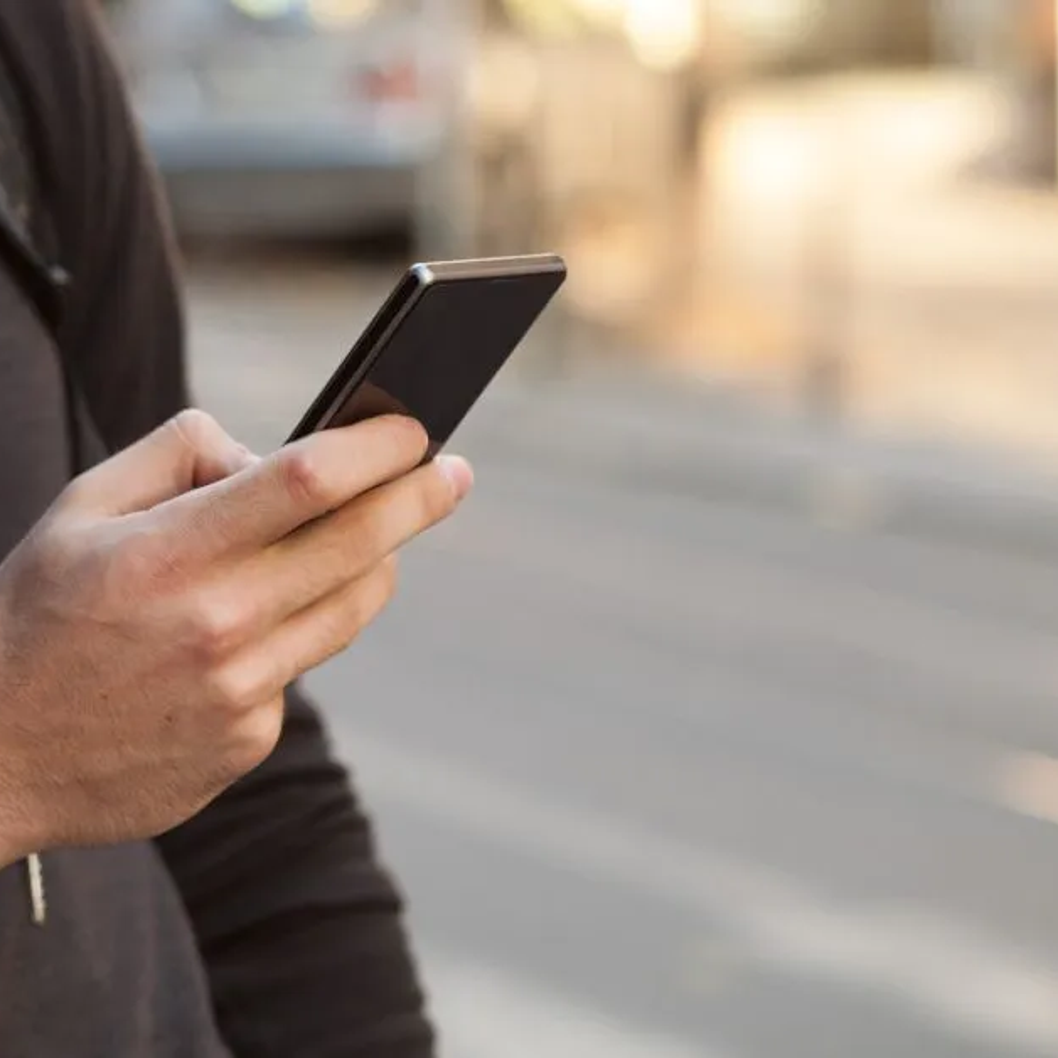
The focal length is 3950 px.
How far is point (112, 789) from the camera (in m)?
1.116
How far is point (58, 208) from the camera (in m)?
1.363
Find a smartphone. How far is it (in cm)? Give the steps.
Pixel: (437, 342)
Endpoints: (290, 440), (561, 258)
Span in pixels = sqrt((561 - 290)^2 + (440 - 258)^2) = 326 px
Physical span ≈ 9.4 cm
Depth = focal length * physical span / span in pixels = 3950 * 9.4 / 326 = 113.9 cm
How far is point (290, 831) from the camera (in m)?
1.395
